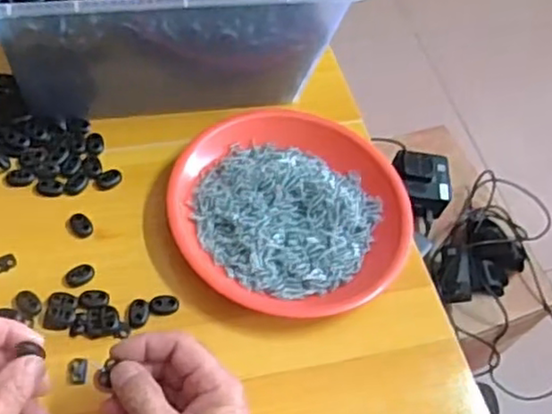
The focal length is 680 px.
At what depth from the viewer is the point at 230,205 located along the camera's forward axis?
0.55 meters

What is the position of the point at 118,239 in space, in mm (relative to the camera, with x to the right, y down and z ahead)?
(-125, 26, 531)

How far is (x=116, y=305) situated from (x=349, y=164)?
0.764 feet

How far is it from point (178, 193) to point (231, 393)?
18.7cm

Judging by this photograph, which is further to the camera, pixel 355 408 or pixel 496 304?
pixel 496 304

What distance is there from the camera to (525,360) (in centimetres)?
94.9

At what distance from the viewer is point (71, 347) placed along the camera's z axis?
18.69 inches

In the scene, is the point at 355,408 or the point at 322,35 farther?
the point at 322,35

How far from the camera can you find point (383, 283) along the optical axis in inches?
20.82

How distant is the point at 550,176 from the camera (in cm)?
160.0

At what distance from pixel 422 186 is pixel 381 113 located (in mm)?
655

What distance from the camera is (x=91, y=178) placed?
0.56 m

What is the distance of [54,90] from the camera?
0.58m

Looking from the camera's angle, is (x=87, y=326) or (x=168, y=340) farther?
(x=87, y=326)

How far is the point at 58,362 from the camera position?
467mm

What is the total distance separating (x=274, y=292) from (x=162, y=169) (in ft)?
0.49

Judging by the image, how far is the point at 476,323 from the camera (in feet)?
2.83

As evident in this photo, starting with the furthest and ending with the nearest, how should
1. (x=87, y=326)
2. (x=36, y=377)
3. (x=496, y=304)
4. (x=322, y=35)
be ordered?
(x=496, y=304)
(x=322, y=35)
(x=87, y=326)
(x=36, y=377)

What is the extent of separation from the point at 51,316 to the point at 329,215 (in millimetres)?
230

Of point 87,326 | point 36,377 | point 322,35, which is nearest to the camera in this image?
point 36,377

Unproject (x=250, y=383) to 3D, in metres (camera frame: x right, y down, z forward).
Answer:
(-0.019, 0.129, 0.487)

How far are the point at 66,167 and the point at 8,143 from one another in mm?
53

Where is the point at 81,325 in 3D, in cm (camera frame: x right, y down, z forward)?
(-14.1, 8.6, 48.2)
